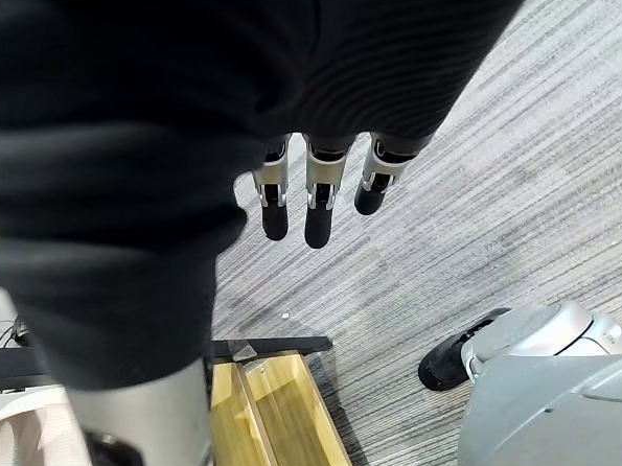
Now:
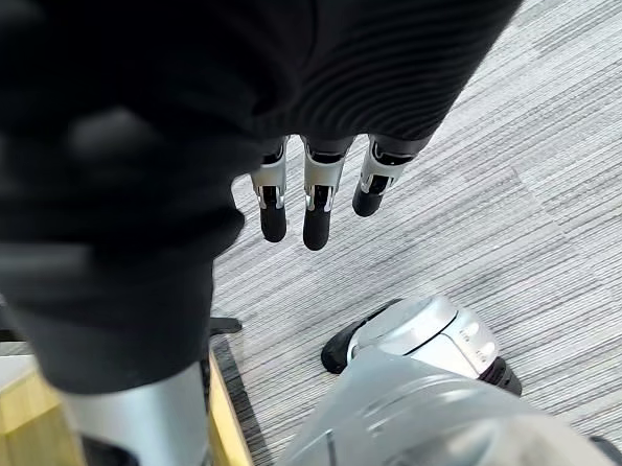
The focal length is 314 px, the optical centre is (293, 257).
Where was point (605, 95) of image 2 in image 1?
out of view
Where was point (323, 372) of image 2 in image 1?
[422, 389]
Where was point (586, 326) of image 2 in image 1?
out of view
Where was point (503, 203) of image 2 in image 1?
[616, 193]
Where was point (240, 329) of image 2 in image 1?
[331, 347]
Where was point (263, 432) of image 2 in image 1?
[364, 449]
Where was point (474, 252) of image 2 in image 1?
[588, 251]
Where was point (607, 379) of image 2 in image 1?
out of view
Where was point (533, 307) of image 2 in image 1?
out of view
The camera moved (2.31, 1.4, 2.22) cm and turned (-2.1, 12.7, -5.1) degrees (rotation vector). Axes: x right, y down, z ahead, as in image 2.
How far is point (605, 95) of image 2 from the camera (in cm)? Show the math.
Same point in image 1: out of view, so can't triangulate
Estimated depth ≈ 46.6 cm
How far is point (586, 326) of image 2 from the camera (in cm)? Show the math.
Same point in image 1: out of view, so can't triangulate
Estimated depth ≈ 43.3 cm
